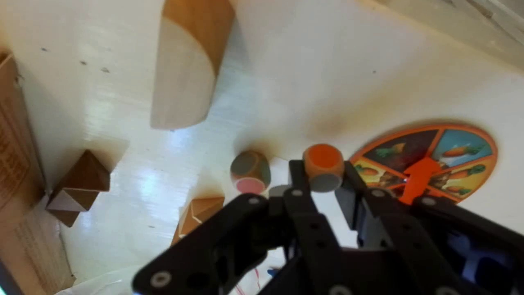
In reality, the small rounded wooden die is 19 millimeters wide.
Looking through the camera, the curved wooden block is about 114 millimeters away.
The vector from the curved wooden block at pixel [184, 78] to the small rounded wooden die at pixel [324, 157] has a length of 77 millimeters.
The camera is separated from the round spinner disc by 165 millimeters.
